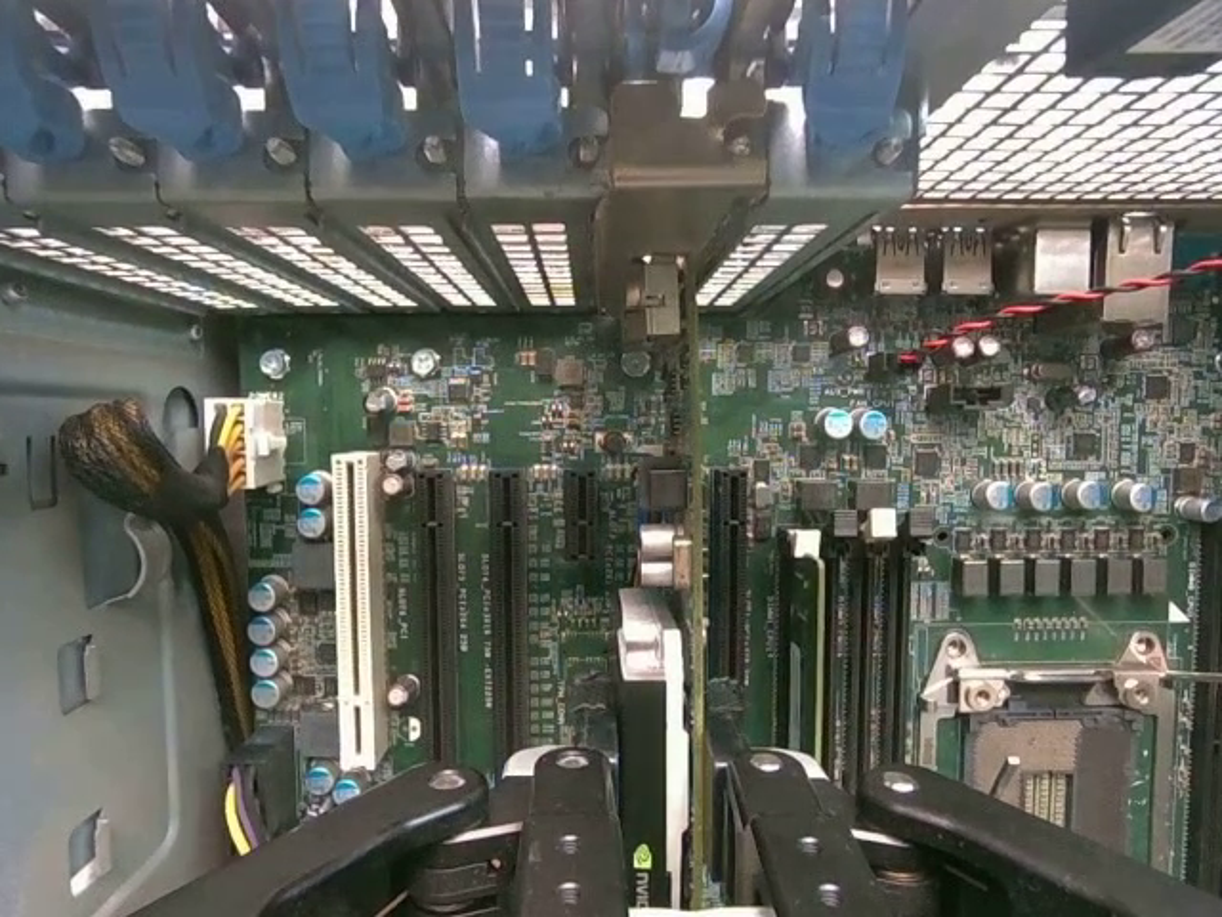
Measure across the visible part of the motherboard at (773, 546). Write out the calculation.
Physical span ≈ 27.4 cm
Edge pixels: (246, 510), (1197, 575)
Apparent span = √((1197 - 246)² + (575 - 510)²) = 953 px
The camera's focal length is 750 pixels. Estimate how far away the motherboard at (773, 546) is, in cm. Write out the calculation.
Depth = focal length × physical span / apparent span = 750 × 27.4 / 953 = 21.6 cm
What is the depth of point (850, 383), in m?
0.211
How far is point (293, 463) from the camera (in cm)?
20.9
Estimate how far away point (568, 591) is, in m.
0.213
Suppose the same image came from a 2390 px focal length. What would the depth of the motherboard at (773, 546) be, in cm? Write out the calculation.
Depth = focal length × physical span / apparent span = 2390 × 27.4 / 953 = 68.7 cm
